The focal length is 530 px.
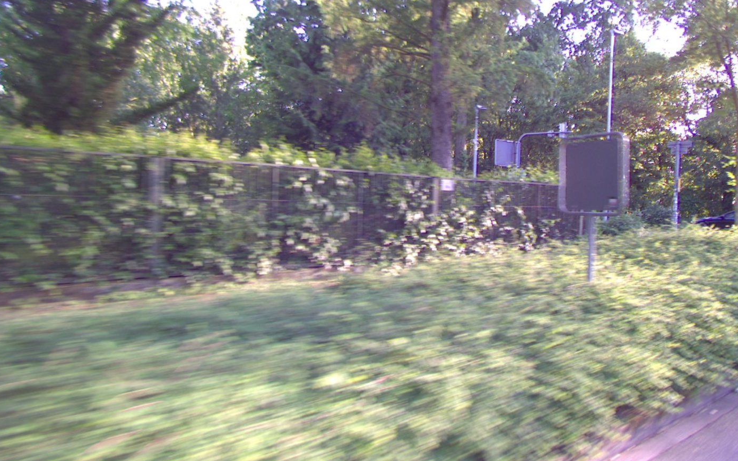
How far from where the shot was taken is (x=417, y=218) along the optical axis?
9902 millimetres

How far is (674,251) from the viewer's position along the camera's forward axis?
6659 mm

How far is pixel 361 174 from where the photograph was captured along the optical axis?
893 centimetres

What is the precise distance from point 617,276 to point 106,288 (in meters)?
5.83

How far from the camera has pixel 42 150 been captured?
6.49 m

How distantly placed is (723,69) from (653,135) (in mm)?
46633

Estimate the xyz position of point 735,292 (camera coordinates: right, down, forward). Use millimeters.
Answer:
(3810, 613, 5349)

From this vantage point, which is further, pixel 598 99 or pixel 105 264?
pixel 598 99

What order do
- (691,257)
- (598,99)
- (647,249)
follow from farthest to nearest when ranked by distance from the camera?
(598,99), (647,249), (691,257)

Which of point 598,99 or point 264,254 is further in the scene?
point 598,99

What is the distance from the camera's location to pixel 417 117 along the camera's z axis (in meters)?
12.4

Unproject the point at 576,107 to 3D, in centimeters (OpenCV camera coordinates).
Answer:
(1779, -1009, 4389)

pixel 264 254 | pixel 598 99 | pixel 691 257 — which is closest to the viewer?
pixel 691 257

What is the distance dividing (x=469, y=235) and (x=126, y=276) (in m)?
6.30

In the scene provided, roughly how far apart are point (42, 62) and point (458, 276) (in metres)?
7.88

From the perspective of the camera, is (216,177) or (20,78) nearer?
(216,177)

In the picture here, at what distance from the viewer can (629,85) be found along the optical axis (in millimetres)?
40828

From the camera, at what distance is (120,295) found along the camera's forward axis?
6.63m

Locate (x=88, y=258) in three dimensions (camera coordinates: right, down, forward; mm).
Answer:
(-3447, 319, 6648)

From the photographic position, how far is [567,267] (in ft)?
17.8

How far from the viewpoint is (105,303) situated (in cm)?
642

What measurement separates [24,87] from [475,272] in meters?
7.39

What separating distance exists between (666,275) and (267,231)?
17.1 ft
